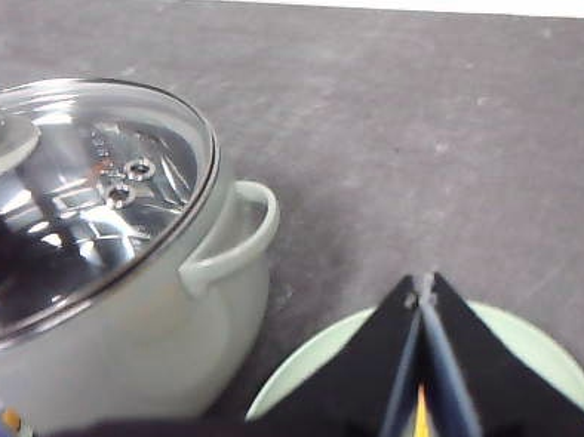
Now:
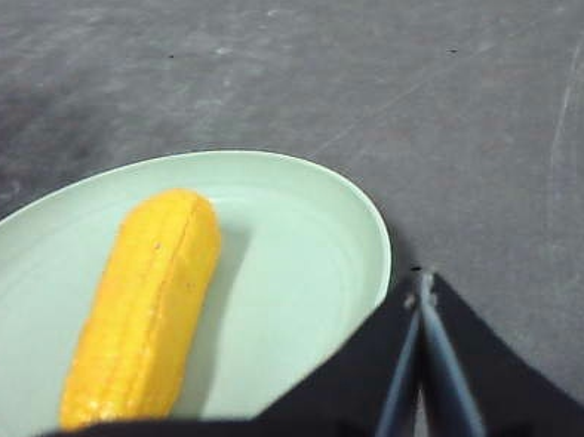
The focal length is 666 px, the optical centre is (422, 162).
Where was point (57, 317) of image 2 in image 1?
out of view
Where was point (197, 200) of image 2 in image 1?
hidden
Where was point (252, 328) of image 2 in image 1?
out of view
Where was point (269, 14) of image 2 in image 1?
[479, 103]
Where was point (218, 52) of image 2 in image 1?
[437, 149]
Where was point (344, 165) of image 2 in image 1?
[558, 313]
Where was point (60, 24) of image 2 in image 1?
[300, 95]
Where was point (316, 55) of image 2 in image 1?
[525, 165]
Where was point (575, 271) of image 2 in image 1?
out of view
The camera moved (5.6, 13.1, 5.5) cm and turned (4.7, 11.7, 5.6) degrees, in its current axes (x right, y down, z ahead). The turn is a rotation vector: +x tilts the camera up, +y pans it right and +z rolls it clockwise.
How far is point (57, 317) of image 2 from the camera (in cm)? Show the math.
Same point in image 1: out of view, so can't triangulate
Estimated depth ≈ 29.6 cm
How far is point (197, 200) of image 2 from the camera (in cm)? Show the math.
Same point in image 1: hidden, so can't triangulate
Estimated depth ≈ 30.6 cm
